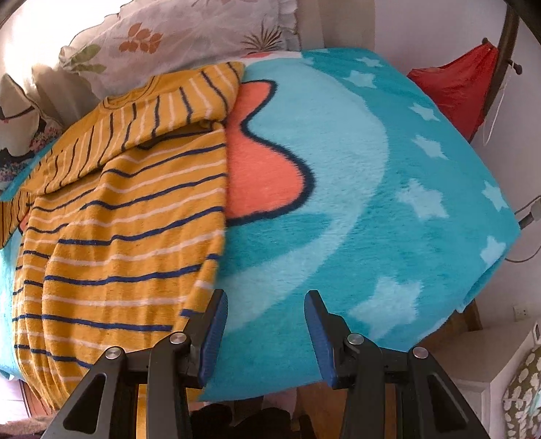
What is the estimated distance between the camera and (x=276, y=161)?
0.212m

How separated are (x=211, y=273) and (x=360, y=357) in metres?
0.110

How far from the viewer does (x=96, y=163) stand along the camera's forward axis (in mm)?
210

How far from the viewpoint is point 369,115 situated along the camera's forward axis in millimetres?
242

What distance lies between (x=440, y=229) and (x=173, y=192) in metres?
0.248

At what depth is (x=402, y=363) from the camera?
60 millimetres

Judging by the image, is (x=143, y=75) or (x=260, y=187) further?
(x=143, y=75)

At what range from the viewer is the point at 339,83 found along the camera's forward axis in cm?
28.1

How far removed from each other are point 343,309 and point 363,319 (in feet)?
0.054

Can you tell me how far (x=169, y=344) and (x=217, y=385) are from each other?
0.091 meters

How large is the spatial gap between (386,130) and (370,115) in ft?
0.103

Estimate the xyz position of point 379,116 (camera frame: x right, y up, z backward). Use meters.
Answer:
(0.138, 0.133, -0.242)

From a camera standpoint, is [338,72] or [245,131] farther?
[338,72]

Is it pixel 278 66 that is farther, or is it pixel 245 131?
pixel 278 66

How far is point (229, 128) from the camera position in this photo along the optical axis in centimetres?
23.9

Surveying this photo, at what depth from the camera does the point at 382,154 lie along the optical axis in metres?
0.208

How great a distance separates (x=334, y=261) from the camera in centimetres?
15.9

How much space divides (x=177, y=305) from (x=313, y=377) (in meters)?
0.109

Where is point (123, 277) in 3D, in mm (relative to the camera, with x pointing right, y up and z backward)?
(-121, -46, -152)

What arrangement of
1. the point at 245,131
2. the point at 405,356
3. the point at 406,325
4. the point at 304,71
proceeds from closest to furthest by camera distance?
the point at 405,356 → the point at 406,325 → the point at 245,131 → the point at 304,71

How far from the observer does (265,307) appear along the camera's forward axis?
143 millimetres

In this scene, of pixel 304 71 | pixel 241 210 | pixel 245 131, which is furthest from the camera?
pixel 304 71

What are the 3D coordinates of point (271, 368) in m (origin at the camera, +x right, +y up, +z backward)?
(0.001, -0.097, -0.124)
